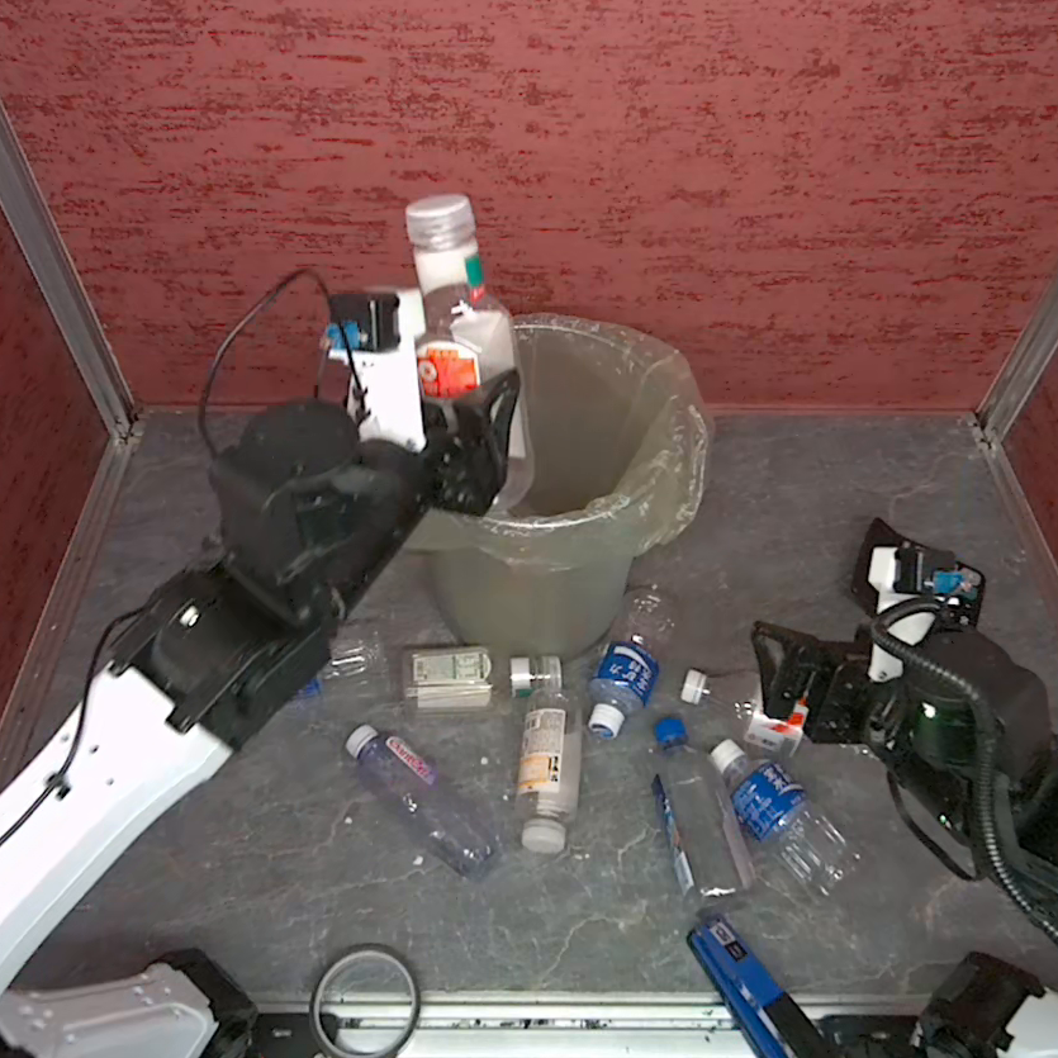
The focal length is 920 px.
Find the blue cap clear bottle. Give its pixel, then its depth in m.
(708, 848), 0.865 m
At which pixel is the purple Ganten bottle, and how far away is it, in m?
(404, 777), 0.871 m
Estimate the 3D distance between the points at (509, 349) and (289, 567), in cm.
24.1
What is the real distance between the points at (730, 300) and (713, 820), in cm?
60.0
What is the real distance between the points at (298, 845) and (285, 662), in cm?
48.9
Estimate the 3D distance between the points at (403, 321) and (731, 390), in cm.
81.3
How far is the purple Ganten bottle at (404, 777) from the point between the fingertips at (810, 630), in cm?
40.3
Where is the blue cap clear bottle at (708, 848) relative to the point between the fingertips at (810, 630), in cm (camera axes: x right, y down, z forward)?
-5.0, 22.6, 14.4
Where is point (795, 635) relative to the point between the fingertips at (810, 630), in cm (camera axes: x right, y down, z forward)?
-3.8, -0.9, -8.5
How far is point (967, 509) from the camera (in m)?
1.15
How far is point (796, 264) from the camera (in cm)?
108.3
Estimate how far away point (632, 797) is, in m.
0.91
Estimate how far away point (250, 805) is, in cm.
90.5
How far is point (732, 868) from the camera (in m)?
0.85
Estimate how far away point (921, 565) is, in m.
0.60
